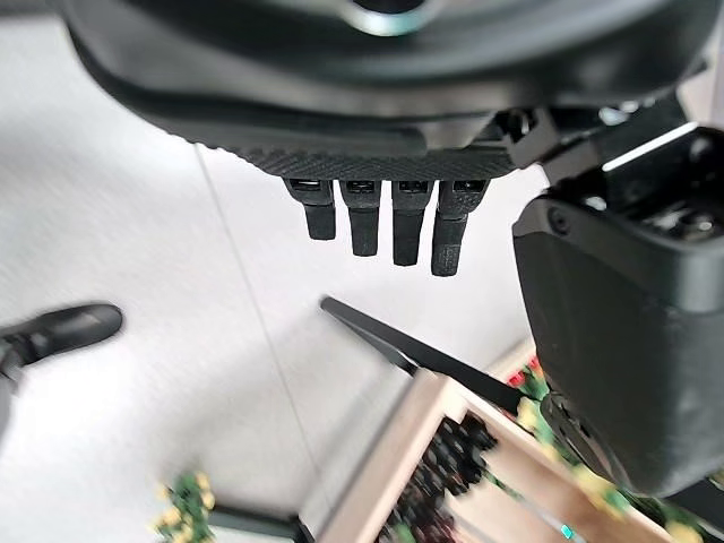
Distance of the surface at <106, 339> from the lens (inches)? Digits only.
19.5
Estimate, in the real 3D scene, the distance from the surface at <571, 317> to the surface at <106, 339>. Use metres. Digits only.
0.612
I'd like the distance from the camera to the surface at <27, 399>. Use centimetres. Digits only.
46.4
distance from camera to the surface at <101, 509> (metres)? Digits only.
0.529
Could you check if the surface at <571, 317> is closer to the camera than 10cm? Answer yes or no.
yes
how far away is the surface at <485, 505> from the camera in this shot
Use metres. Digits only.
0.432
